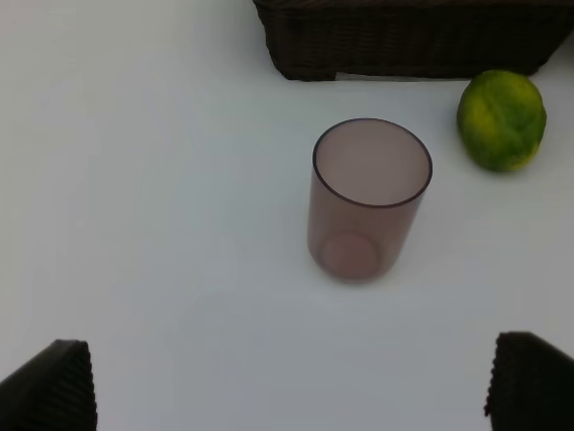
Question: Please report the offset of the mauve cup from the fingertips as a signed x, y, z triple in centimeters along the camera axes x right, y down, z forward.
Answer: (5.5, -5.4, 24.4)

